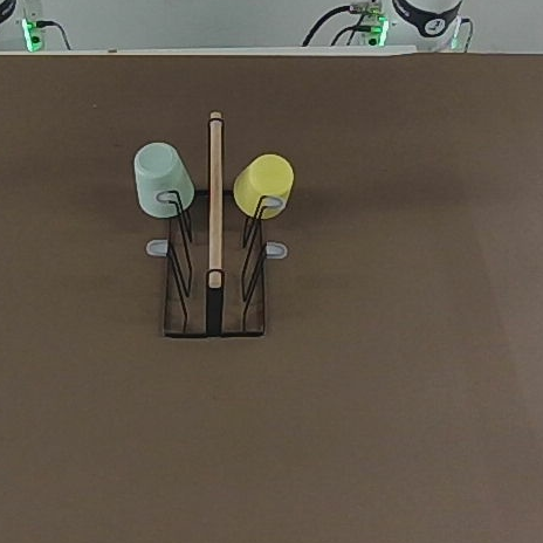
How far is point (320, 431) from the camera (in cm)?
87.6
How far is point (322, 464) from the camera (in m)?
0.852
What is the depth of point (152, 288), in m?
0.982
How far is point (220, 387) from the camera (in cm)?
90.2
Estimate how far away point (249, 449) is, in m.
0.860
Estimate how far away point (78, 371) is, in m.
0.913
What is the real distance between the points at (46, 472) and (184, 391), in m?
0.187
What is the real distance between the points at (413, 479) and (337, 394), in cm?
12.8
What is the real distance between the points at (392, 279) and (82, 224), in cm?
44.7
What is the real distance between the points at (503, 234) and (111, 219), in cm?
56.8
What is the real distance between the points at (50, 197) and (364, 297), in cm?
47.7
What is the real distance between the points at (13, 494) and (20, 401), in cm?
10.7
